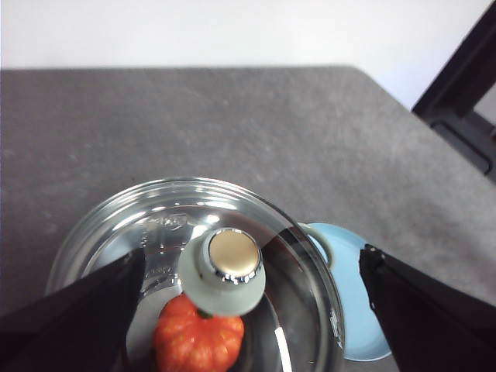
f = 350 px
Along the approach axis only, how far from the fingertips to the lid knob at [225, 267]? No need to be exact. Write numbers in words.

Four inches.

up or down in the picture so the gripper points at the pumpkin at [198, 341]

Down.

Is the lid knob at [225, 267] left or right of the robot hand?

Left.

